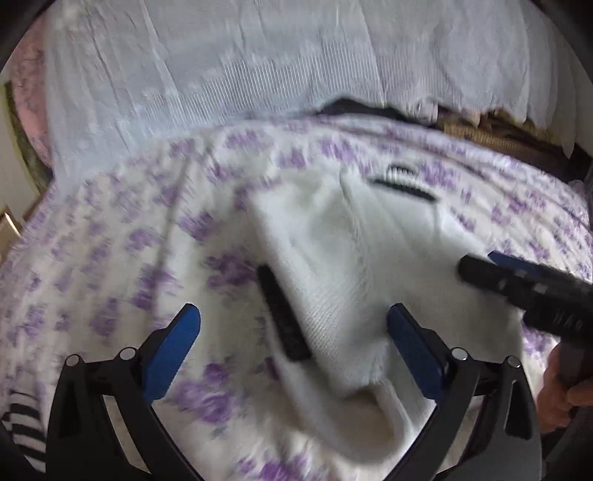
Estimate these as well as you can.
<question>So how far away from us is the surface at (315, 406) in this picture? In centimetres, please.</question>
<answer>9.7 cm.</answer>
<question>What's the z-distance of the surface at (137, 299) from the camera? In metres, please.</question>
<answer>0.168 m.</answer>
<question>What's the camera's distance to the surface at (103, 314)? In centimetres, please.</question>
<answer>15.7 cm.</answer>
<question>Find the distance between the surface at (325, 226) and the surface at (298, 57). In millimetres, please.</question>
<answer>457 mm.</answer>
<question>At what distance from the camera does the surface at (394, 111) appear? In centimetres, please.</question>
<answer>45.2 cm.</answer>
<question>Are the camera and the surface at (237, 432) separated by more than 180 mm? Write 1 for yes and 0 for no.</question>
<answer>0</answer>
